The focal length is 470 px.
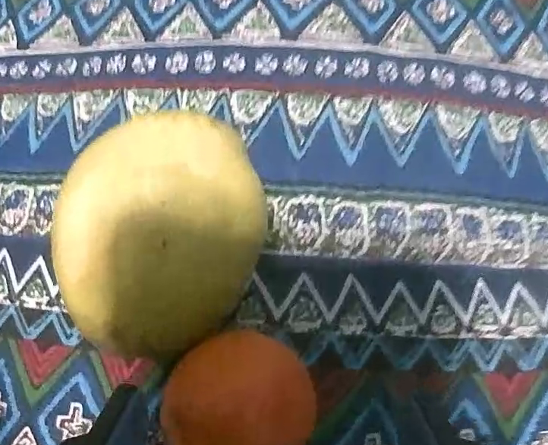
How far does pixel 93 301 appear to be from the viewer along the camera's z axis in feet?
0.407

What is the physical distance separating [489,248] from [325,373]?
8.5 centimetres

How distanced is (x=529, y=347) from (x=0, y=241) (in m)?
0.224

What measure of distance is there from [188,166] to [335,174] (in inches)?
3.24

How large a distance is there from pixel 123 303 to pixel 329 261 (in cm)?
8.4

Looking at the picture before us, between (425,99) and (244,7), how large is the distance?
0.327 feet

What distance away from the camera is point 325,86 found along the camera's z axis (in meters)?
0.210

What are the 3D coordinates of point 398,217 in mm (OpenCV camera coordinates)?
(51, -3, 186)

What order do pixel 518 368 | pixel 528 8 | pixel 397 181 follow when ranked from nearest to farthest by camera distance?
pixel 518 368, pixel 397 181, pixel 528 8

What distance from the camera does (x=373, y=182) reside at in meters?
0.193

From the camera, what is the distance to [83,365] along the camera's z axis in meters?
0.160

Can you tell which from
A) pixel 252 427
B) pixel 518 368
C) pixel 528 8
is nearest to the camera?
pixel 252 427

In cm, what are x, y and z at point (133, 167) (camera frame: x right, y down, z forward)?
(-3.9, -1.6, 12.7)

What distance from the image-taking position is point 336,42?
21.5cm

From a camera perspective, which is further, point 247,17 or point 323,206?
point 247,17

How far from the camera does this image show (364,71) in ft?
0.691

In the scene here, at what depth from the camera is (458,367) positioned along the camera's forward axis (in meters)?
0.159

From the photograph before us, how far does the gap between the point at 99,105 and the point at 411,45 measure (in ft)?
0.501

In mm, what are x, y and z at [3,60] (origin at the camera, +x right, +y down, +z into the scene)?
(-148, -94, 218)

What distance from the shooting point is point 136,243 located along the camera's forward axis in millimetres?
122

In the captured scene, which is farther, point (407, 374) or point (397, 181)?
point (397, 181)

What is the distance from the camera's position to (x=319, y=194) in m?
0.191

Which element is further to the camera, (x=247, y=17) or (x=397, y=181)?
(x=247, y=17)
